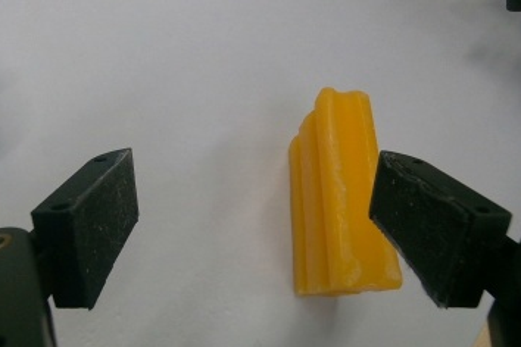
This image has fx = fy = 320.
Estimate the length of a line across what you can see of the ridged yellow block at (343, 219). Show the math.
Physical size ~ 10.6 cm
Edge pixels: (337, 92), (348, 293)
Size in pixels = sqrt((348 - 337)**2 + (293 - 92)**2) = 201 px
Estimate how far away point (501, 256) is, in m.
0.071
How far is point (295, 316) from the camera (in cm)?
19.1
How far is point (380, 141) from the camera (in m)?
0.251
